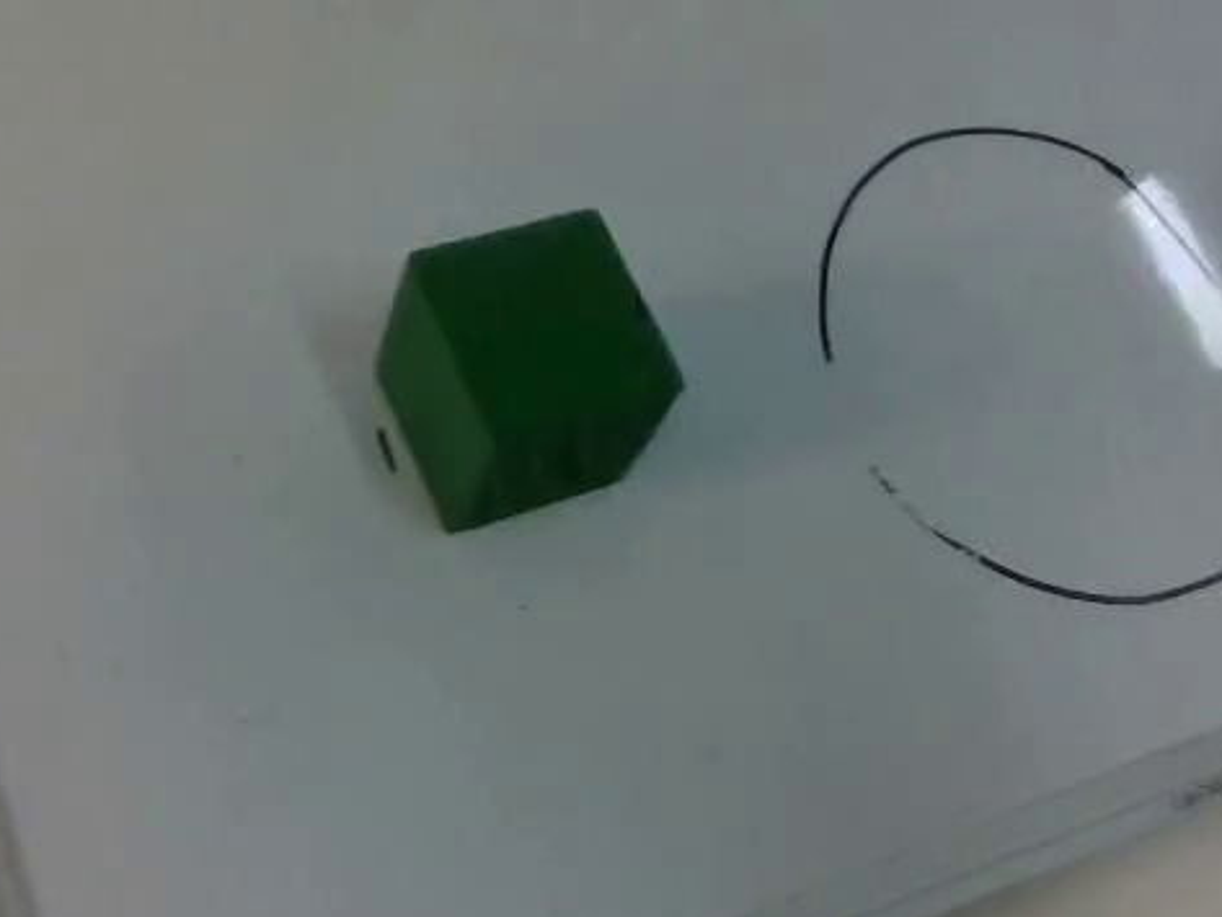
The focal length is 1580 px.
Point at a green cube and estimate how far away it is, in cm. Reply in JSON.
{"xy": [530, 370], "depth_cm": 34.7}
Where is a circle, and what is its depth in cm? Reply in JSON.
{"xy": [1060, 362], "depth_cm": 45.5}
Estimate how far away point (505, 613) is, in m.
0.383
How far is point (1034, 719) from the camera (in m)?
0.408
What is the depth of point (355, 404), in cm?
39.5
